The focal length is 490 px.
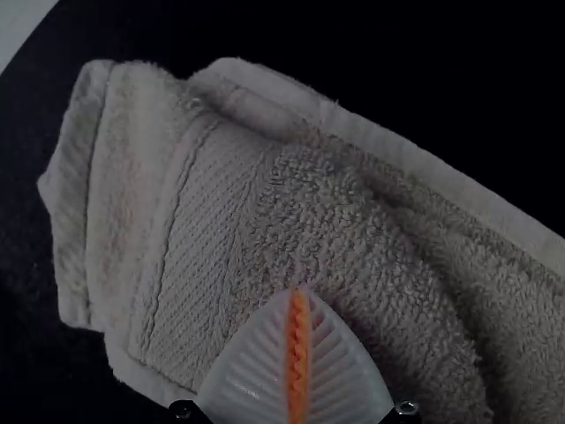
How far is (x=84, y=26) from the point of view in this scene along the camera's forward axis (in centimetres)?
33.6

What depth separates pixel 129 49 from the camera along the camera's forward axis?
27.9cm

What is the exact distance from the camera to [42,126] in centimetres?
29.7

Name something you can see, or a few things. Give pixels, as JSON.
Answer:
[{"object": "flat woven band", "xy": [199, 233]}]

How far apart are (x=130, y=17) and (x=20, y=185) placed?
0.140 meters

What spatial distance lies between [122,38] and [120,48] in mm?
10

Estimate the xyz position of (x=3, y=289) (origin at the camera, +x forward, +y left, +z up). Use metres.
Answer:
(0.257, 0.181, -0.043)

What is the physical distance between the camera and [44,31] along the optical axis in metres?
0.384

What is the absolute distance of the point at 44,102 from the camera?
1.024 feet

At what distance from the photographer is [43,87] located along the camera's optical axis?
1.063ft

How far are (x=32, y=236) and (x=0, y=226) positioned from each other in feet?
0.148

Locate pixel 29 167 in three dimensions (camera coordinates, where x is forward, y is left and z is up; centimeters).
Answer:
(28.5, 17.5, 3.6)

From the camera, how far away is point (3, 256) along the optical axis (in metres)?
0.268

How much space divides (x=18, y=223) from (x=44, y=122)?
7.7 cm

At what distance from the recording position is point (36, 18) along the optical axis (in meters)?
0.414
